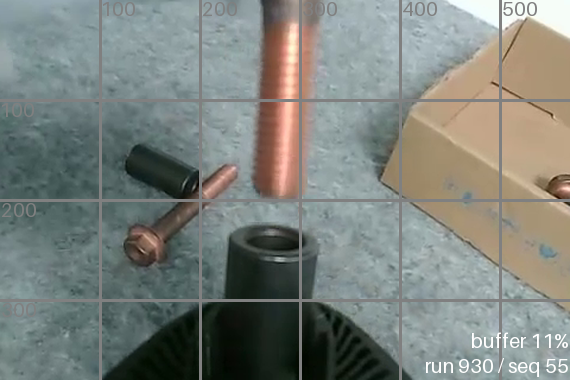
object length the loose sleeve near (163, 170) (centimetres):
3.7
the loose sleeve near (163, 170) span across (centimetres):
1.8
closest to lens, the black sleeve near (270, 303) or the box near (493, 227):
black sleeve
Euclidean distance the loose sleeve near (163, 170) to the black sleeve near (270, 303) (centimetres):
16.8
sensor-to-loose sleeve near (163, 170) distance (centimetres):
26.2
